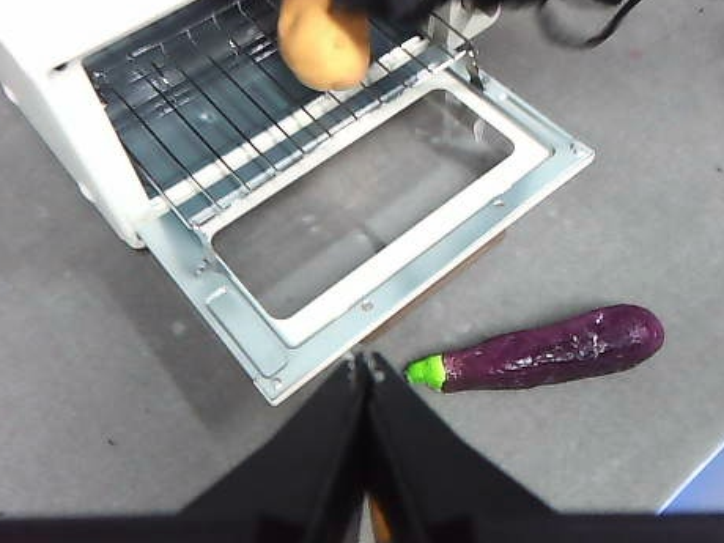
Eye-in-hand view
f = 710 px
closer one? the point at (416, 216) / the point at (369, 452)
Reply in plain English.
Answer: The point at (369, 452) is closer to the camera.
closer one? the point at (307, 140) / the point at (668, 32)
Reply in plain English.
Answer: The point at (307, 140) is closer to the camera.
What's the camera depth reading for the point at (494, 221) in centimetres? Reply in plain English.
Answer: About 48.6 cm.
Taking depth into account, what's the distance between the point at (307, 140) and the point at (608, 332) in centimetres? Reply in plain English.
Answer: Approximately 25.4 cm.
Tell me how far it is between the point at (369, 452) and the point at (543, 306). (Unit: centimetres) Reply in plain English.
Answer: My estimate is 40.8 cm.
